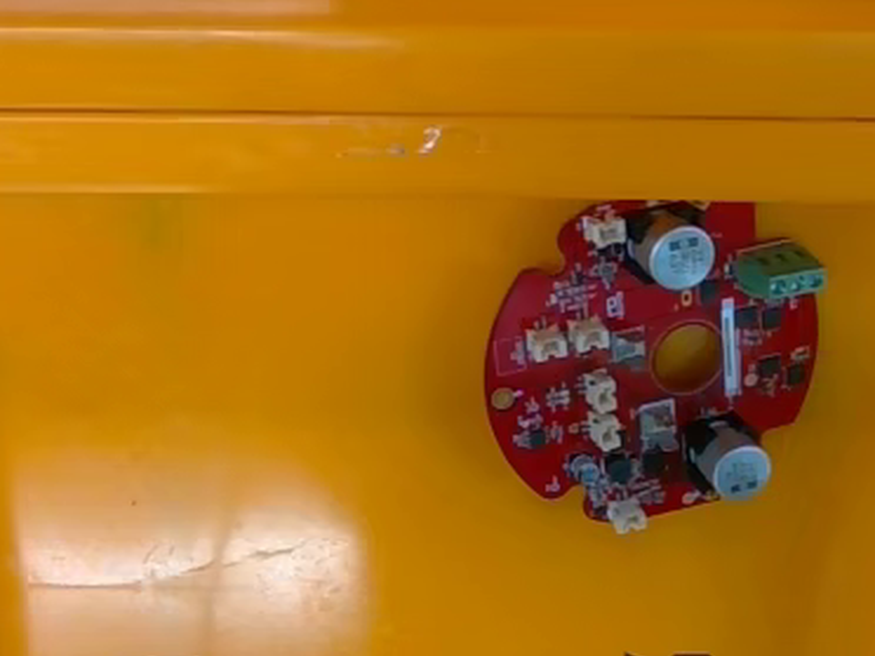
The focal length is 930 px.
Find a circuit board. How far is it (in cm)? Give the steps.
Pixel: (570, 377)
Endpoints: (524, 478), (735, 267)
Span in the image = sqrt((735 - 524)^2 + (478 - 267)^2) = 298 px
Physical span: about 7.7 cm
Depth = focal length * physical span / span in the image = 930 * 7.7 / 298 = 24.0 cm
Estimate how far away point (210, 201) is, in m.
0.232
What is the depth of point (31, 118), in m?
0.161
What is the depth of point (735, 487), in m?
0.235
